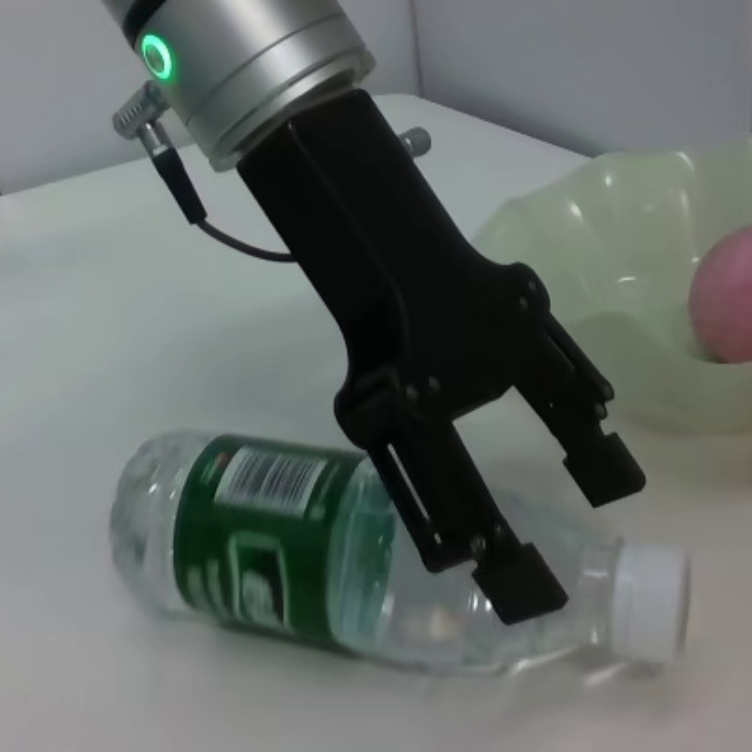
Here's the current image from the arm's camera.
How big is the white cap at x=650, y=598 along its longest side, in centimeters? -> 3.3
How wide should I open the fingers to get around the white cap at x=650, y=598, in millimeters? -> 20
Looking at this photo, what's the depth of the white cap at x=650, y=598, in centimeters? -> 32.5
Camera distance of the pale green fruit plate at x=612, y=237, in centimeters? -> 54.9
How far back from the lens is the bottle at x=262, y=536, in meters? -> 0.350
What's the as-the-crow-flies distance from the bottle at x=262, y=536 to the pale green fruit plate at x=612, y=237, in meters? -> 0.279
